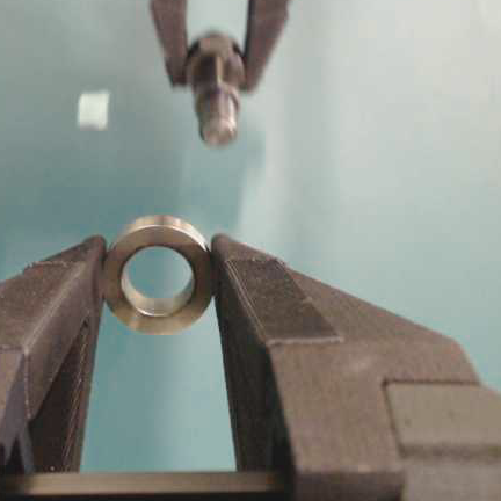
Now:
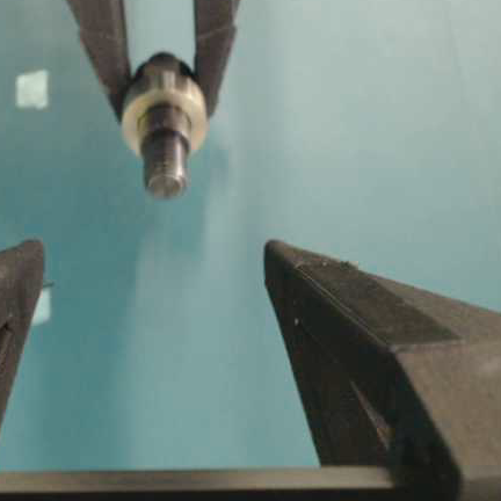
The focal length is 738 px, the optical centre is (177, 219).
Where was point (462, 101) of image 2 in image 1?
[473, 142]
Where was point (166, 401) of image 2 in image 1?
[175, 391]
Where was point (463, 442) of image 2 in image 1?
on the gripper
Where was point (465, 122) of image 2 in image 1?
[475, 161]
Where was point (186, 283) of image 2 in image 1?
hidden
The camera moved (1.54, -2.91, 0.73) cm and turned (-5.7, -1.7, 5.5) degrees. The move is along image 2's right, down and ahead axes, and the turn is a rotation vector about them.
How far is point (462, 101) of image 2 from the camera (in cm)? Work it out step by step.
Match in image 1: (473, 142)
Lens distortion: small
Without the rotation = (473, 142) rotated by (5.7, 1.7, -5.5) degrees = (492, 35)
Parallax in y = 35 - 101 = -66 px
Pixels from centre = 35 - 219 = -184 px
Depth = (focal length * move down - pixels from centre * move ahead) / parallax = (738 * (-2.91) - (-184) * 0.73) / (-66) = (-2147.58 - (-134.32)) / (-66) = -2013.26 / (-66) = 30.5 cm
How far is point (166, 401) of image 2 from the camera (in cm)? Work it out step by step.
Match in image 1: (175, 391)
Lens distortion: small
Without the rotation = (175, 391) rotated by (5.7, 1.7, -5.5) degrees = (209, 314)
Parallax in y = 314 - 401 = -87 px
Pixels from centre = 314 - 219 = 95 px
Depth = (focal length * move down - pixels from centre * move ahead) / parallax = (738 * (-2.91) - 95 * 0.73) / (-87) = (-2147.58 - 69.35) / (-87) = -2216.93 / (-87) = 25.5 cm
